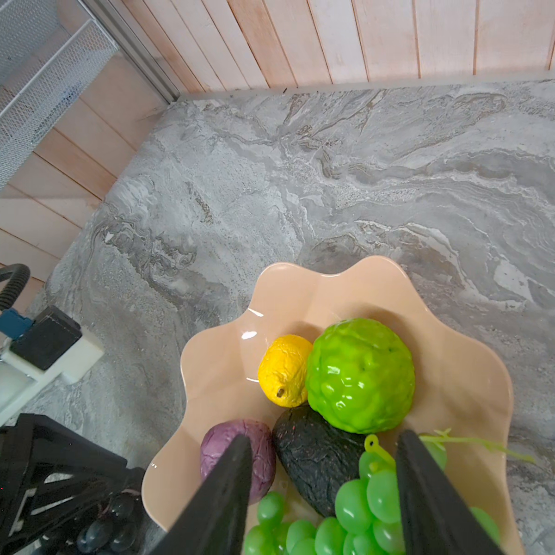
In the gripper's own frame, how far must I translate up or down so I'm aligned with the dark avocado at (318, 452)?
down: 3.9 in
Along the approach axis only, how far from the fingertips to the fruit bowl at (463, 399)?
3.0 in
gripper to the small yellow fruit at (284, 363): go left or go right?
left
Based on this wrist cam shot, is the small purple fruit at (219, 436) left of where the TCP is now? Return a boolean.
true
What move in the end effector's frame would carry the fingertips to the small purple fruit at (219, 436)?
left: 2.6 in; down: 4.1 in; forward: 3.3 in
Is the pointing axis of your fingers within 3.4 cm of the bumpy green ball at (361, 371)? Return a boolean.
false
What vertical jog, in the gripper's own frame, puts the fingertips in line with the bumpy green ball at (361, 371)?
down: 1.8 in
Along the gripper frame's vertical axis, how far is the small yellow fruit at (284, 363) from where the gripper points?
down: 2.8 in
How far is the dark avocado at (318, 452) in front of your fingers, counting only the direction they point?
2.7 in
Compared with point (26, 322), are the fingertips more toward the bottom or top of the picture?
bottom
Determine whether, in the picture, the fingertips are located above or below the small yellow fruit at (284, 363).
below
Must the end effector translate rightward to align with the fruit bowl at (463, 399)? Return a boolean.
true
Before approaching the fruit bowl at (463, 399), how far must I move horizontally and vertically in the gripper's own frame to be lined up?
right: 3.6 in; down: 2.6 in
